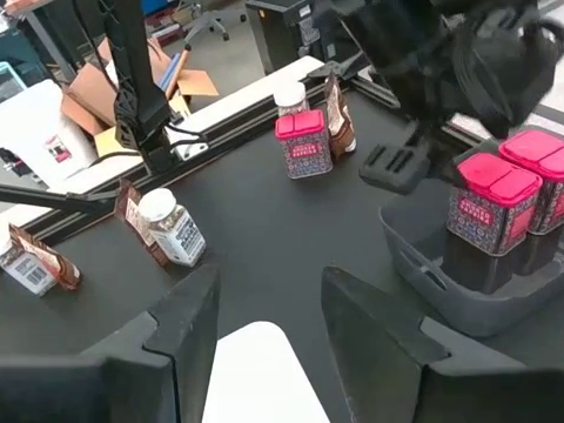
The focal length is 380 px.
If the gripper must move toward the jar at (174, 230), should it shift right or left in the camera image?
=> left
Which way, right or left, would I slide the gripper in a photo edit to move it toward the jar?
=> left
